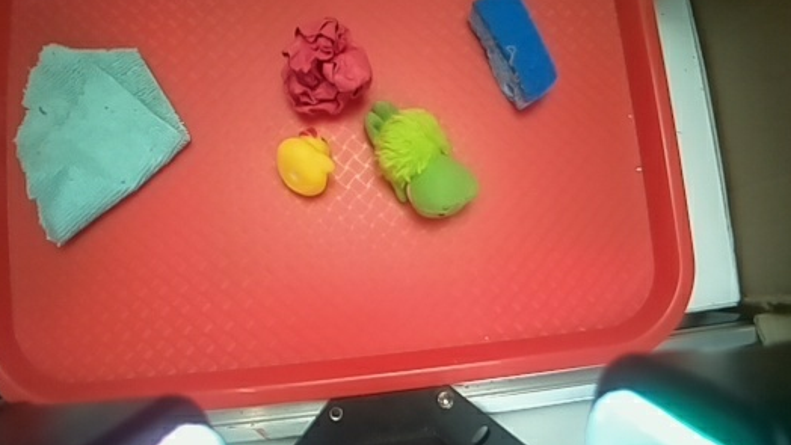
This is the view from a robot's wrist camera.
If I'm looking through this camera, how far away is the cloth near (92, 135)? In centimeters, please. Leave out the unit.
25.5
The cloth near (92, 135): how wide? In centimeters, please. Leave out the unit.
8.6
